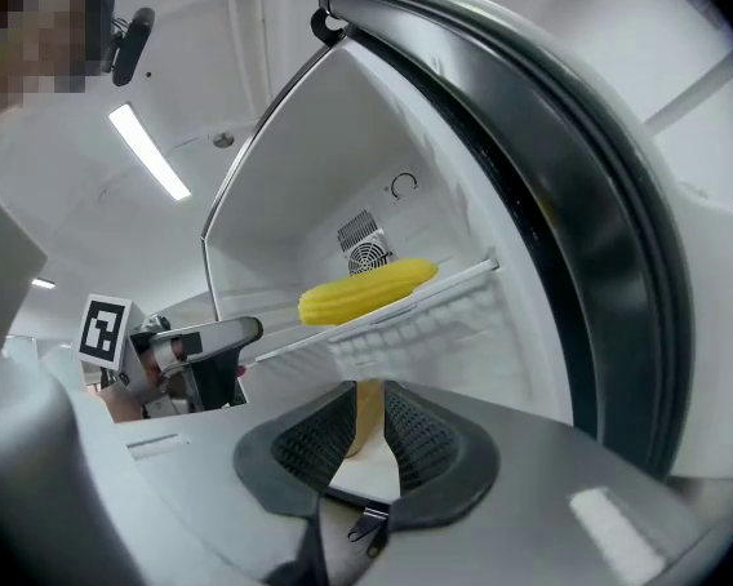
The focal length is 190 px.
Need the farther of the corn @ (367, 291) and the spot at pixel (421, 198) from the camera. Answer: spot at pixel (421, 198)
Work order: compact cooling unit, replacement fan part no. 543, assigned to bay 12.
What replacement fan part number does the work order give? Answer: Part no. 543
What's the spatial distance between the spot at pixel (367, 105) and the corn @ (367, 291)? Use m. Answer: 0.224
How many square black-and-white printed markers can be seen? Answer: Just one
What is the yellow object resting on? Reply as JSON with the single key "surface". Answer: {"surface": "shelf"}
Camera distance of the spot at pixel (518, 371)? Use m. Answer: 0.237
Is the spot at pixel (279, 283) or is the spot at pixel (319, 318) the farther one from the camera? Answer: spot at pixel (279, 283)
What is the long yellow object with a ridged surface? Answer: It is an ear of corn, possibly a toy one.
